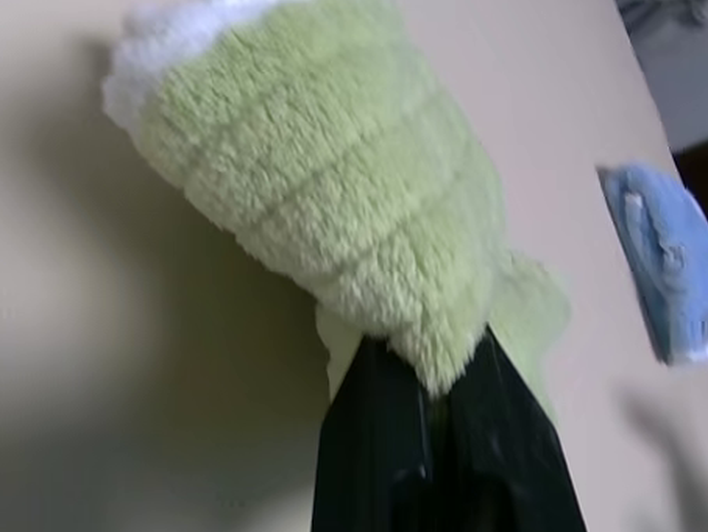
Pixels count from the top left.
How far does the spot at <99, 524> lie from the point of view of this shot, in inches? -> 5.1 inches
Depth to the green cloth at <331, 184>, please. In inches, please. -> 3.7 inches
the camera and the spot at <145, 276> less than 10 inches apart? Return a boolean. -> True
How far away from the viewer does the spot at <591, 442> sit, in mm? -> 316 millimetres
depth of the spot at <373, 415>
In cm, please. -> 8.2 centimetres
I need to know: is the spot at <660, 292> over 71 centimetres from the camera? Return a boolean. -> False
